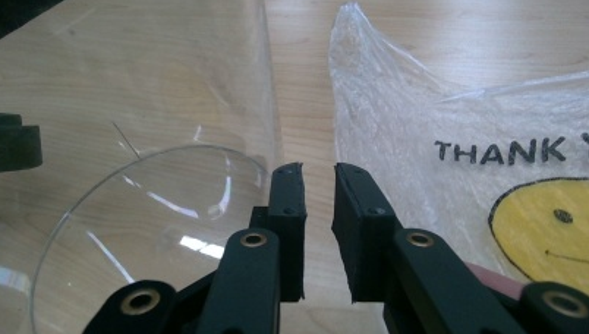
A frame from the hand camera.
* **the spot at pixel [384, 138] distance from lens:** 20.1 centimeters
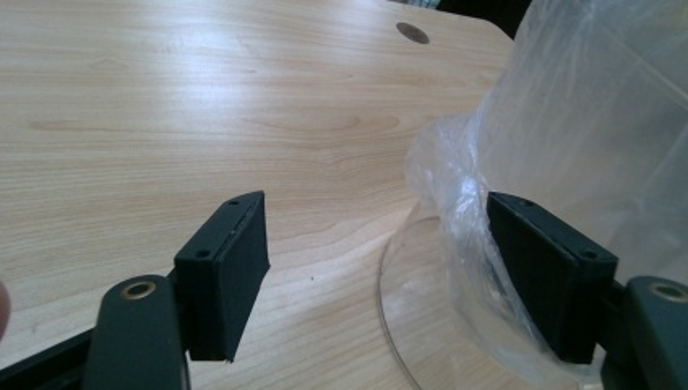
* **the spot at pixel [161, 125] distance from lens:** 22.0 centimeters
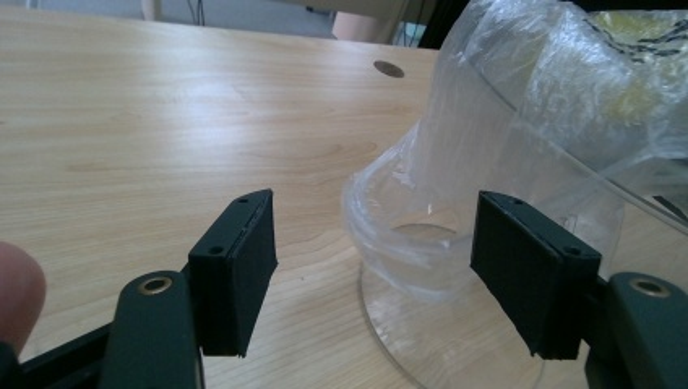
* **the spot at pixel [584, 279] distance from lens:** 6.9 centimeters
